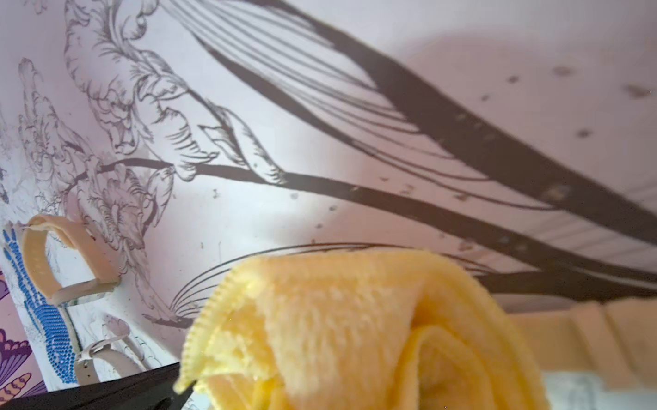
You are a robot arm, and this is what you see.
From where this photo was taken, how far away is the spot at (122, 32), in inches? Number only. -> 5.6
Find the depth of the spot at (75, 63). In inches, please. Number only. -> 6.8
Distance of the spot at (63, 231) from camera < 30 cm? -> Yes.
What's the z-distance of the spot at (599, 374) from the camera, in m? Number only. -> 0.070
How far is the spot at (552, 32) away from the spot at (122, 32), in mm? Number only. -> 163
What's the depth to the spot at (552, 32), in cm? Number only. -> 6.1
